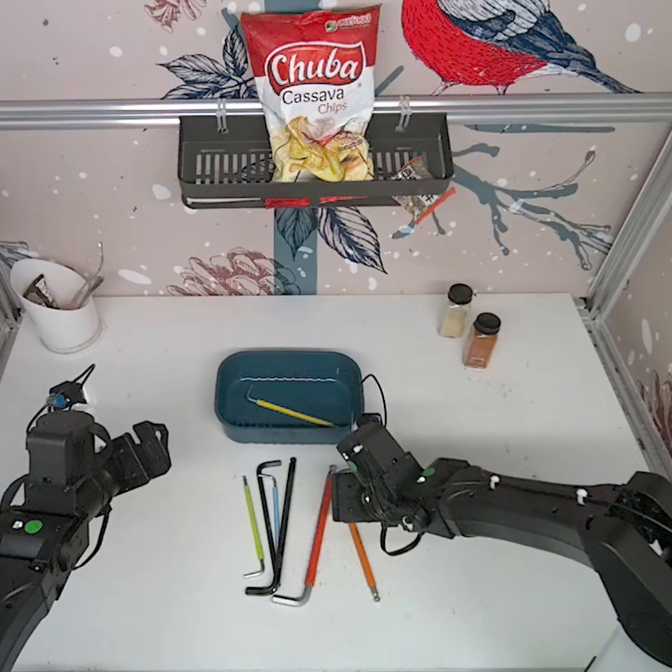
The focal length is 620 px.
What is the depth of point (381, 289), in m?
1.26
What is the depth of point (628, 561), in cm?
46.1
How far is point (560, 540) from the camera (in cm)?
53.5
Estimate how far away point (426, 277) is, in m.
1.24
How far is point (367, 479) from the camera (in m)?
0.74
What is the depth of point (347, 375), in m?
1.06
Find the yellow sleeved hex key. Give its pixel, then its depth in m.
(247, 388), 1.092 m
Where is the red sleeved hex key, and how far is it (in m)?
(316, 546), 0.913 m
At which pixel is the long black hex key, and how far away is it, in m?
(292, 463), 1.003 m
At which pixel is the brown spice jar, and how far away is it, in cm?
(479, 353), 110.1 cm
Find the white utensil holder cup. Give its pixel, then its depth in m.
(65, 319), 1.122 m
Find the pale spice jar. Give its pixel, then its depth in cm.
(454, 323), 115.9 cm
